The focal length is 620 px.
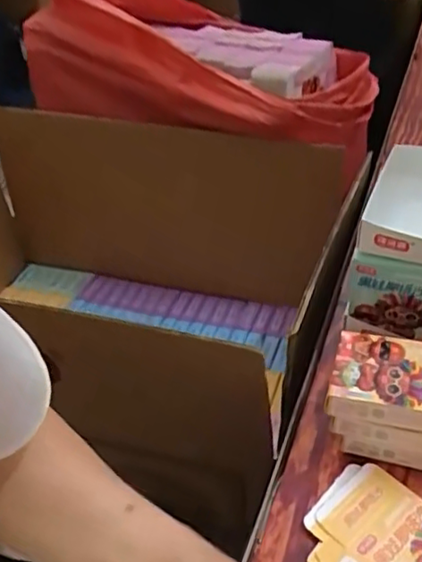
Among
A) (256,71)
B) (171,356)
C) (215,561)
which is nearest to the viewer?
(215,561)

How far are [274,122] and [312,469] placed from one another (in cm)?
44.6

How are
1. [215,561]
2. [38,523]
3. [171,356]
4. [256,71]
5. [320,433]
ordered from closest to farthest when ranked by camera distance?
[215,561] → [38,523] → [320,433] → [171,356] → [256,71]

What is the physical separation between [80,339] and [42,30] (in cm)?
49.3

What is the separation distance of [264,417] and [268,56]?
0.472m

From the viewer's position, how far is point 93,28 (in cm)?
81.7

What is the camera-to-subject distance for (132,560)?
0.328 m

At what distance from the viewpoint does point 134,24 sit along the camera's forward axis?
0.776m

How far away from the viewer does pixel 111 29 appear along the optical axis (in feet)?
2.627

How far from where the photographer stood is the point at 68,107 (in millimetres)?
902

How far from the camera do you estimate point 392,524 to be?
400 millimetres

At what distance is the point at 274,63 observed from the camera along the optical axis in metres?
0.781

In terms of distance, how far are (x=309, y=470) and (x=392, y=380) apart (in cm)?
9.1

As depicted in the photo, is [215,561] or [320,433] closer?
[215,561]

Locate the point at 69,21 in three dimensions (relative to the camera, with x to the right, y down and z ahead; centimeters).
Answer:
(-18.5, -34.0, 83.6)

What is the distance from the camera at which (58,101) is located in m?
0.905

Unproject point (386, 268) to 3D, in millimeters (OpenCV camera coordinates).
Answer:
(137, -10, 480)

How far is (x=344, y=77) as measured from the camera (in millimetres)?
803

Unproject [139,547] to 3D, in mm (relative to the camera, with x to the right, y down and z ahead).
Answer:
(-38, 143, 334)

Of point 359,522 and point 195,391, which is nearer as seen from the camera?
point 359,522

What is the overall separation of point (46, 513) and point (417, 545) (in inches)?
9.05

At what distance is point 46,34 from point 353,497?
723mm

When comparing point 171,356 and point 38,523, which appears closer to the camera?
point 38,523
